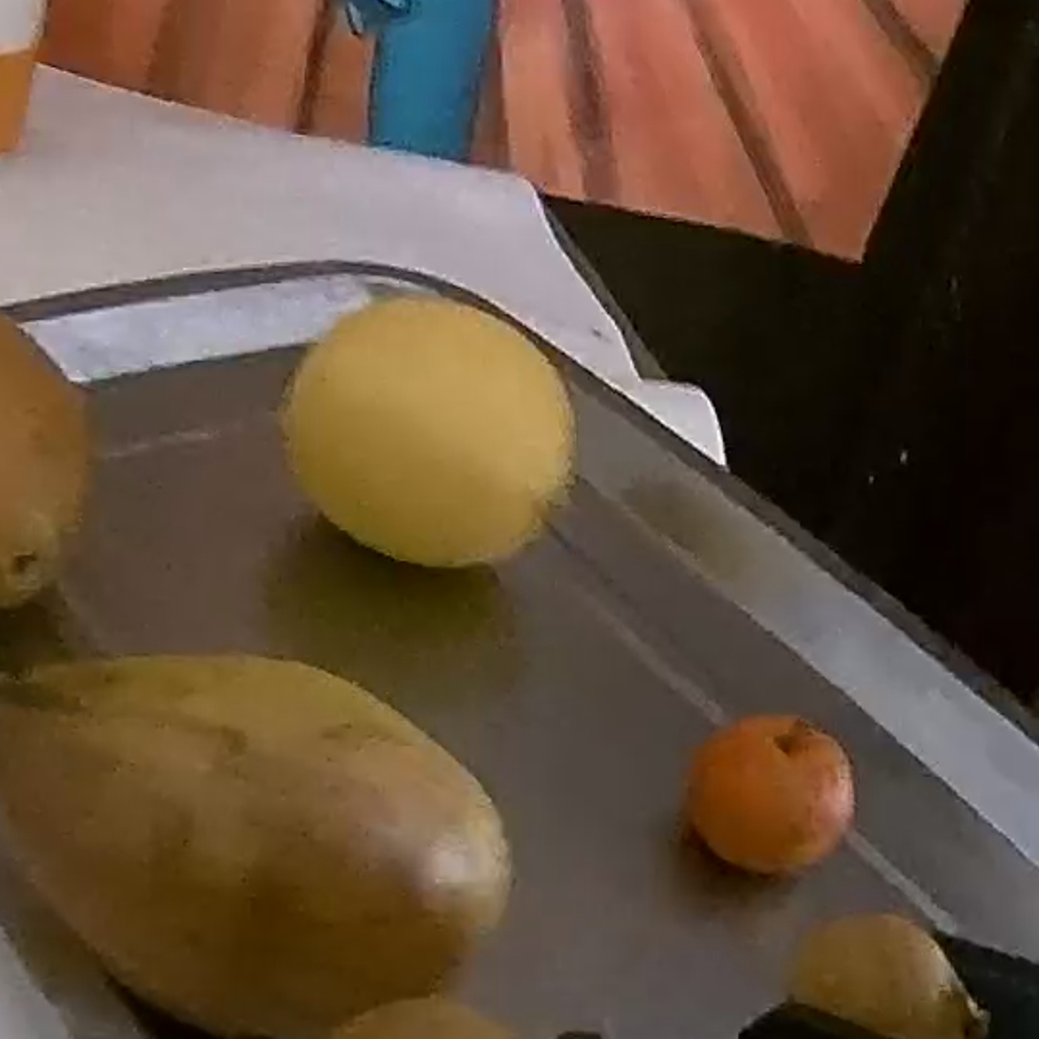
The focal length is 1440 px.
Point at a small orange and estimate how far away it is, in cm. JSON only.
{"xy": [768, 793], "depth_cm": 24.5}
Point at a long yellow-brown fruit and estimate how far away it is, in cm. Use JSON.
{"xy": [247, 837], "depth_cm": 17.7}
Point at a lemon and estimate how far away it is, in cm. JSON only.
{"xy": [430, 432], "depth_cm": 27.8}
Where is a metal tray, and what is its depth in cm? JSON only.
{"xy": [980, 721], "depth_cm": 28.7}
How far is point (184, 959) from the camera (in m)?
0.18
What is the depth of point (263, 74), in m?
0.78
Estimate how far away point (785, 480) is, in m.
1.04
